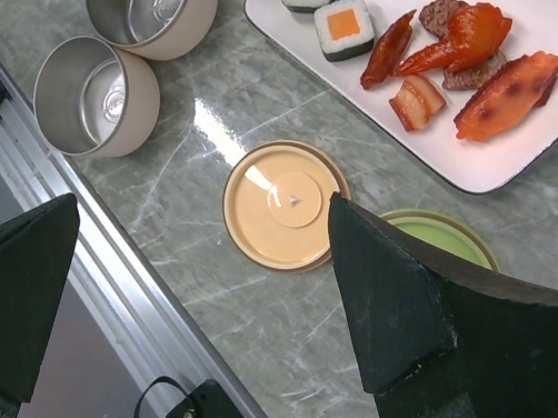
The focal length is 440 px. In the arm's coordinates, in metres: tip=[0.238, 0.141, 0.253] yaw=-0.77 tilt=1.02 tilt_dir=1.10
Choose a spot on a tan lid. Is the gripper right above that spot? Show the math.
Tan lid: at (280, 186)
Where the gripper would land: (341, 193)
Error right in the picture ~ -0.049 m
Error up in the picture ~ 0.006 m
Picture right, in the arm's axes = (cos(yaw), sin(yaw)) = (cos(-0.77), sin(-0.77)) = (0.718, -0.696)
Picture up, in the arm's axes = (-sin(yaw), cos(yaw)) = (0.696, 0.718)
Move = error right * picture right + error up * picture up = -0.049 * (0.718, -0.696) + 0.006 * (0.696, 0.718) = (-0.031, 0.038) m
Target = tip + move = (0.238, 0.141) + (-0.031, 0.038) = (0.207, 0.179) m
Distance to move = sqrt((-0.031)**2 + 0.038**2) = 0.049 m
Lined up (within 0.02 m)? 0.049 >= 0.02, so no
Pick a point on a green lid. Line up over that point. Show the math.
Green lid: at (444, 231)
Where the gripper would land: (341, 193)
Error right in the picture ~ 0.077 m
Error up in the picture ~ -0.028 m
Picture right, in the arm's axes = (cos(yaw), sin(yaw)) = (cos(-0.77), sin(-0.77)) = (0.718, -0.696)
Picture up, in the arm's axes = (-sin(yaw), cos(yaw)) = (0.696, 0.718)
Move = error right * picture right + error up * picture up = 0.077 * (0.718, -0.696) + (-0.028) * (0.696, 0.718) = (0.036, -0.074) m
Target = tip + move = (0.238, 0.141) + (0.036, -0.074) = (0.274, 0.067) m
Distance to move = sqrt(0.036**2 + (-0.074)**2) = 0.082 m
Lined up to begin with (within 0.02 m)? 0.082 >= 0.02, so no
